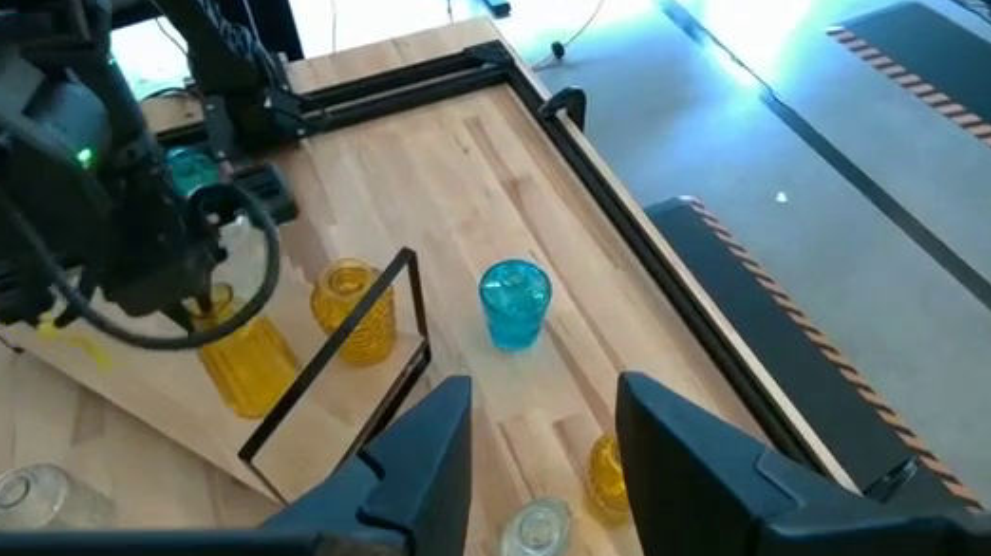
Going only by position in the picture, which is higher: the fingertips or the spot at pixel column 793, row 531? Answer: the fingertips
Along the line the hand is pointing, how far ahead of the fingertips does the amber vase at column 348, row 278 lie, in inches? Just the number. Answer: 16
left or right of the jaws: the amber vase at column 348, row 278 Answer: left
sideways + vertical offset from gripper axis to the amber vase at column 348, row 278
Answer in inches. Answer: 5 to the left; 5 down
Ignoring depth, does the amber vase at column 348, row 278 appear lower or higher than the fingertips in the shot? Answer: higher
